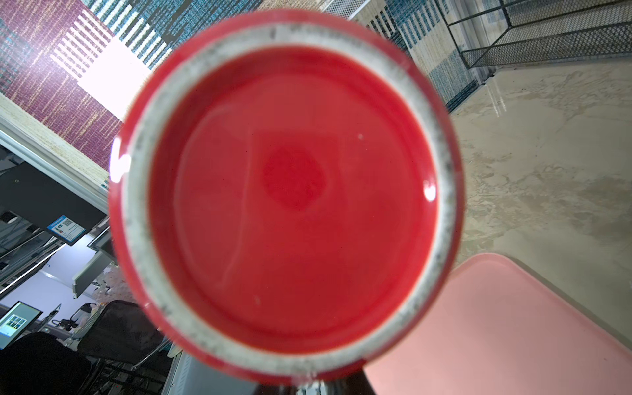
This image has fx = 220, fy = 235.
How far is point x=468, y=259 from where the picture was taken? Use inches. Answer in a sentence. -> Point x=468, y=259 has a depth from the camera of 12.9 inches.
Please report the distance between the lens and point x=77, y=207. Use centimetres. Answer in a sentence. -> Point x=77, y=207 has a depth from the camera of 64.7 centimetres.
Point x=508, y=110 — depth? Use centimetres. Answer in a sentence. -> The camera is separated from point x=508, y=110 by 47.9 centimetres.
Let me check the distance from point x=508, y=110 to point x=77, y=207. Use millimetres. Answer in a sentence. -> Point x=77, y=207 lies at a distance from point x=508, y=110 of about 1141 millimetres.
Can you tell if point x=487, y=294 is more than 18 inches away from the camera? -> no
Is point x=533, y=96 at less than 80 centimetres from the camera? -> yes
